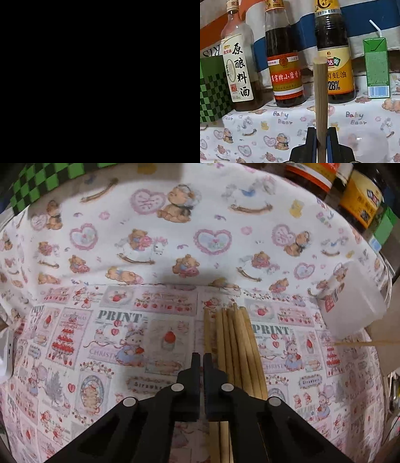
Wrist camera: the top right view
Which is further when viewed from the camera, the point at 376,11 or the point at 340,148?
the point at 376,11

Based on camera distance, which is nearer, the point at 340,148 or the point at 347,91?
the point at 340,148

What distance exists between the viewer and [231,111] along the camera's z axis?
378mm

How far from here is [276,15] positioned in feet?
1.06

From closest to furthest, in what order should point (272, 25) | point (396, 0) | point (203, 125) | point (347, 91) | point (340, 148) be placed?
point (340, 148) < point (396, 0) < point (347, 91) < point (272, 25) < point (203, 125)

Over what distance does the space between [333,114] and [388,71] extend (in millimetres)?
122

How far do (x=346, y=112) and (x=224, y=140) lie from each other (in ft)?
0.92

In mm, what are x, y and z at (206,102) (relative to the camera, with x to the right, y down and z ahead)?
(-199, 41, 318)

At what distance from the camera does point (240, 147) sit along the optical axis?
348 millimetres

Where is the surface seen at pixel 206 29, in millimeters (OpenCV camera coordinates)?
(-262, -145, 407)

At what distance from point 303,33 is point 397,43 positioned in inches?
7.71

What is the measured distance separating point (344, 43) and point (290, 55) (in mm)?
105

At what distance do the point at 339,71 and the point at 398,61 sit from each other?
0.630 ft

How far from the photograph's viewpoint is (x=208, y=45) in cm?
44.6

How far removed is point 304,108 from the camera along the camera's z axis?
1.011 ft

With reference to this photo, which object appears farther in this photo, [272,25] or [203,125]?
[203,125]

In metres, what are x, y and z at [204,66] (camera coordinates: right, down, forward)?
(-0.198, -0.032, 0.313)

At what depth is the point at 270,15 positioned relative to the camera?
12.73 inches

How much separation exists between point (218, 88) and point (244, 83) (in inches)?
2.66

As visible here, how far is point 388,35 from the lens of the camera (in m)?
0.31

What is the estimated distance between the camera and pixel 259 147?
336 mm

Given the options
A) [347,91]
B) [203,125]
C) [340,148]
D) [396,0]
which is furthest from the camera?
[203,125]

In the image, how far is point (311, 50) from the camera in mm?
340
